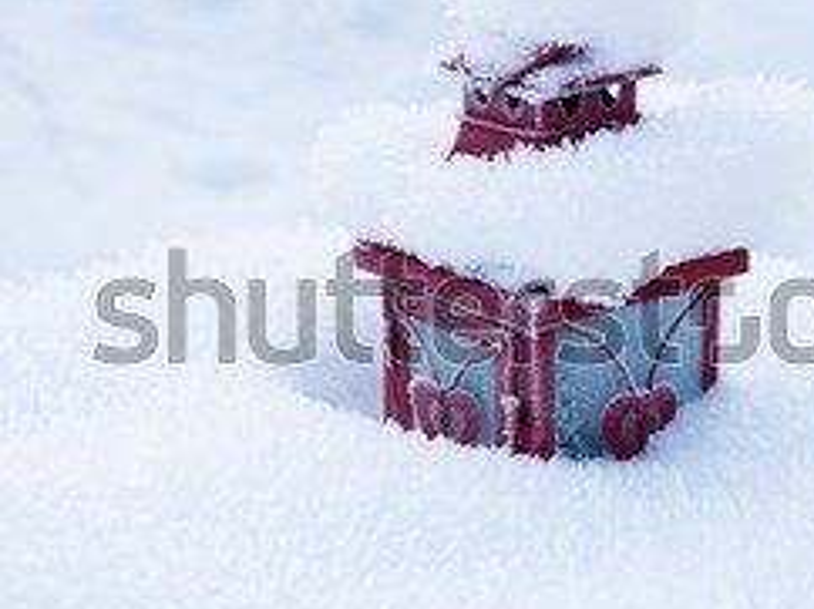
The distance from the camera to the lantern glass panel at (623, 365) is 97.4 centimetres.
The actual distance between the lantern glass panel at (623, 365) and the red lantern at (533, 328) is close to 4.8 centimetres.
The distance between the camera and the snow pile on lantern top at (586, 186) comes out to 93.8 centimetres.
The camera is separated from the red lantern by 93.8 centimetres.
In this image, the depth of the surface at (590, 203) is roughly 93.2 centimetres.
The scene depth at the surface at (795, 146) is 97.9 centimetres.
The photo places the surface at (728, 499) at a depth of 94.2 centimetres.
